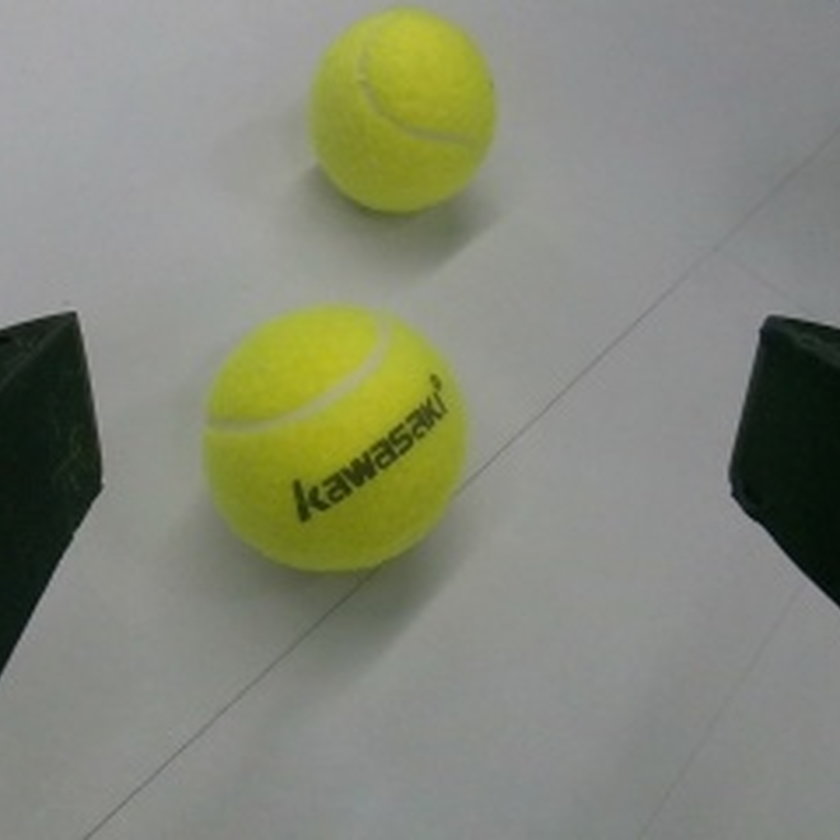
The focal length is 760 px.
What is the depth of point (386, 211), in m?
0.274
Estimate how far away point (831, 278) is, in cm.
30.4
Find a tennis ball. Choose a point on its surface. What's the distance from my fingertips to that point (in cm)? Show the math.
Where the fingertips would meet: pixel (400, 387), depth ≈ 10.8 cm
Tennis ball: pixel (334, 435), depth ≈ 16.4 cm
Ahead = object depth - fingertip depth = 16.4 - 10.8 = 5.6 cm
Right of the fingertips ≈ -1.2 cm
Down from the fingertips ≈ 0.8 cm
Straight-line distance = √(ahead² + right² + down²) = √(5.6² + (-1.2)² + 0.8²) = 5.8 cm
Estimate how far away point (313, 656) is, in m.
0.196
